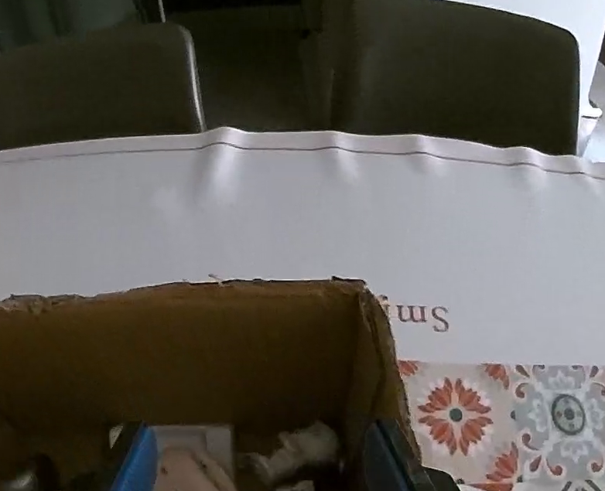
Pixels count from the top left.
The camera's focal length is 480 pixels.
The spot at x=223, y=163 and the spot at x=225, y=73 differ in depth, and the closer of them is the spot at x=223, y=163.
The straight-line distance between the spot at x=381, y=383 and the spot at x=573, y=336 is 0.260m.
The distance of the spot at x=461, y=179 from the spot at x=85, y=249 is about 0.384m.
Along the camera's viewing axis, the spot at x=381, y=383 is 0.170m out.
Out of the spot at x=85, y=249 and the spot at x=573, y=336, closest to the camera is the spot at x=573, y=336.
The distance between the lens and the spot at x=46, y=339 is 0.193m.
